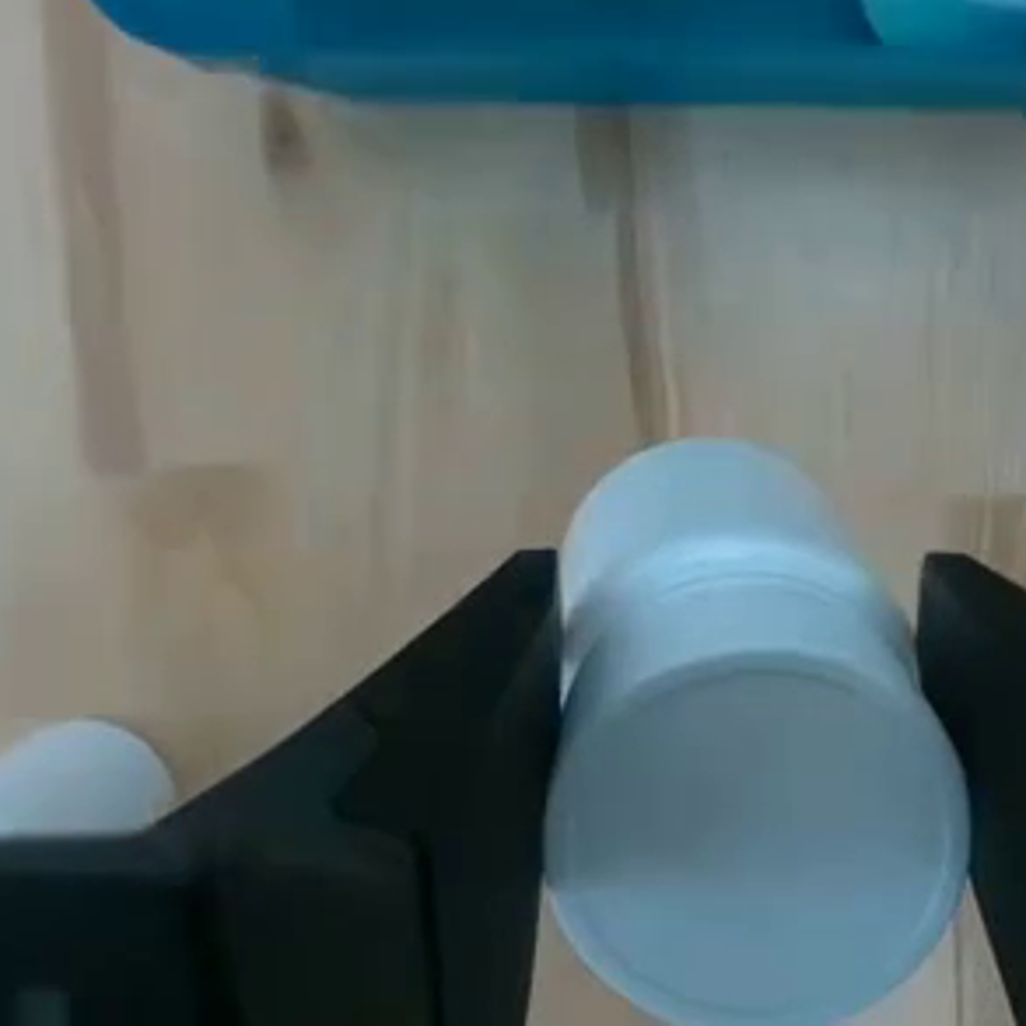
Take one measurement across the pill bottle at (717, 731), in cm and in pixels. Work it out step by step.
Physical span: about 3.0 cm
Endpoints: (562, 731), (943, 731)
Span in the image = 943 - 562 = 381 px
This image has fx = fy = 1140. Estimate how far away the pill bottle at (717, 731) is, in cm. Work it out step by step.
Distance from the camera = focal length * physical span / span in the image = 1140 * 3.0 / 381 = 9.0 cm
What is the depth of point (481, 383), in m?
0.235
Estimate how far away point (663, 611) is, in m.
0.098
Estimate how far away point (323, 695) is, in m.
0.239
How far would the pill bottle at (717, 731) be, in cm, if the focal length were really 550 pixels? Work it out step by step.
Distance from the camera = focal length * physical span / span in the image = 550 * 3.0 / 381 = 4.3 cm
